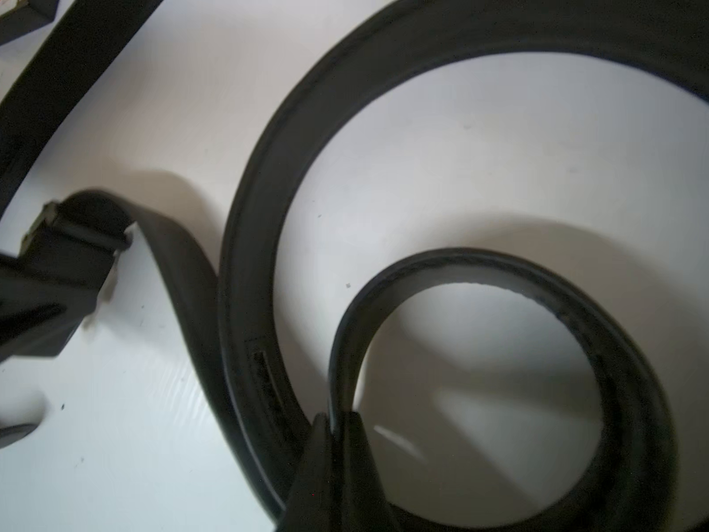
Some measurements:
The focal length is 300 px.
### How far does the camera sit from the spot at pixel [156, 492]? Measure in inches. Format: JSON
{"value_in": 5.7}

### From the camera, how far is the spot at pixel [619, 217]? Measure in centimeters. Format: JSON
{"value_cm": 10.5}

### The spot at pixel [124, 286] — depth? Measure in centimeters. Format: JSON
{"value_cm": 17.0}

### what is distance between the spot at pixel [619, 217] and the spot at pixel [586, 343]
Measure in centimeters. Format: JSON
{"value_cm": 4.1}

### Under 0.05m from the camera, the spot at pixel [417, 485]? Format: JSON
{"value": false}

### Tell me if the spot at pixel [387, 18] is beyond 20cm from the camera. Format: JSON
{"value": false}

